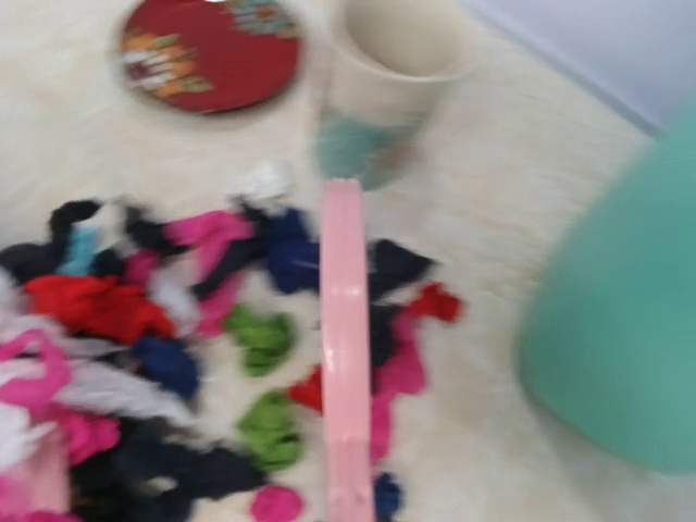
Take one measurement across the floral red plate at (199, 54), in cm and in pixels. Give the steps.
Actual size ≈ 14.7 cm
Edges: (120, 56), (298, 56)
Size in pixels = 298 − 120 = 178 px
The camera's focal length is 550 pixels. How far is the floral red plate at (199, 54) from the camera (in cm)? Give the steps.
Depth = focal length × actual size ÷ size in pixels = 550 × 14.7 ÷ 178 = 45.4 cm
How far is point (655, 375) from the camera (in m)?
0.262
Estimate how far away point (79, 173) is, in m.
0.386
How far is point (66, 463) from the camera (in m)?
0.266
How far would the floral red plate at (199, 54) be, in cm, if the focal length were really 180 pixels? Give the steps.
Depth = focal length × actual size ÷ size in pixels = 180 × 14.7 ÷ 178 = 14.9 cm
